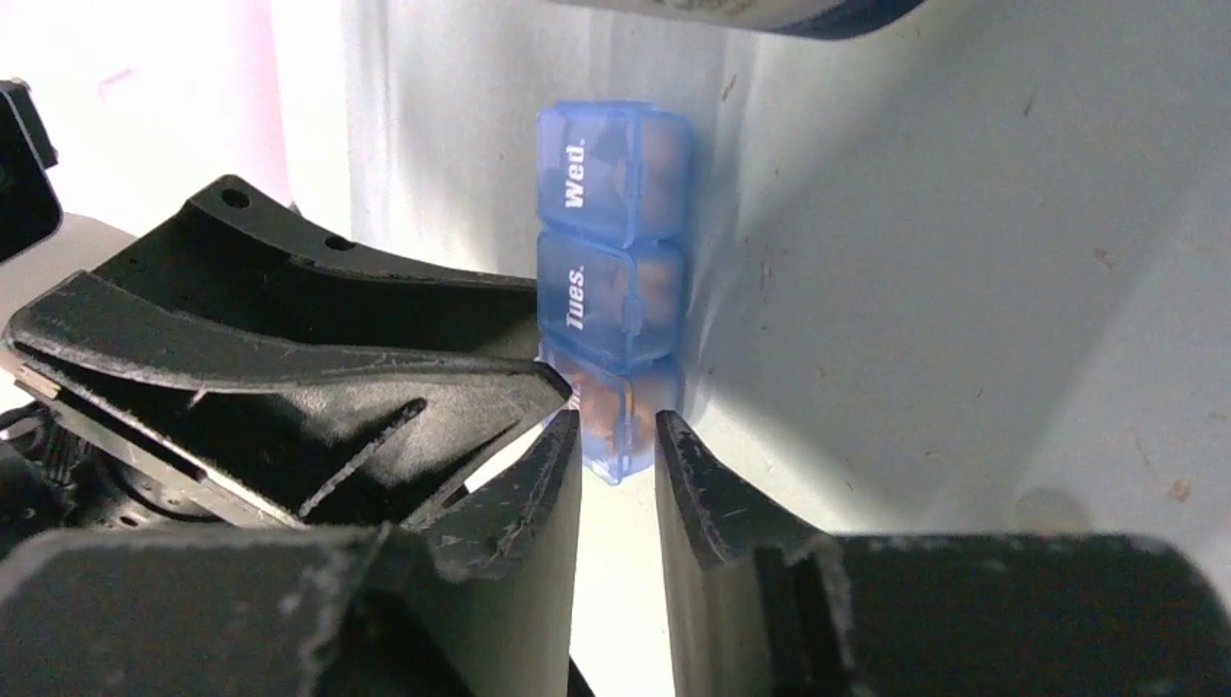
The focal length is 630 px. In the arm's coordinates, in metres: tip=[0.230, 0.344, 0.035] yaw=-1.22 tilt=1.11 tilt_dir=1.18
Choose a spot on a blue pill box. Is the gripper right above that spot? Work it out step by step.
Blue pill box: at (617, 400)
Spot straight below the gripper: (618, 422)
Error right in the image: about 0.001 m
Error up in the image: about 0.005 m
Image right, in the arm's axes = (cos(yaw), sin(yaw)) = (cos(-1.22), sin(-1.22)) = (0.344, -0.939)
Image up, in the arm's axes = (-sin(yaw), cos(yaw)) = (0.939, 0.344)
Move = error right * image right + error up * image up = 0.001 * (0.344, -0.939) + 0.005 * (0.939, 0.344) = (0.005, 0.001) m
New position = tip + move = (0.230, 0.344) + (0.005, 0.001) = (0.235, 0.345) m
Length of the move = sqrt(0.005^2 + 0.001^2) = 0.005 m
Lined up (within 0.02 m)? 0.005 < 0.02, so yes
